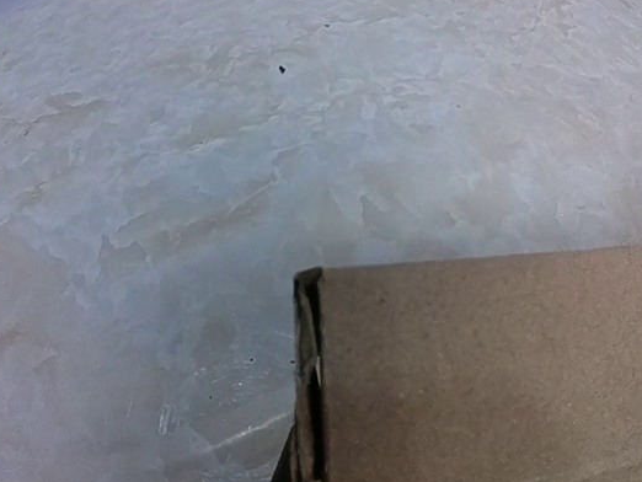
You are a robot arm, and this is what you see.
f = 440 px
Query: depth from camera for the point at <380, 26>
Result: 24.9 centimeters.
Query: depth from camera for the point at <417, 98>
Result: 21.1 centimeters.
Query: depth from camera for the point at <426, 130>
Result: 19.8 centimeters.
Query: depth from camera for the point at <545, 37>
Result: 25.2 centimeters.
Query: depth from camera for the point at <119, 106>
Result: 21.1 centimeters.
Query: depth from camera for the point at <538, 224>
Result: 17.1 centimeters.
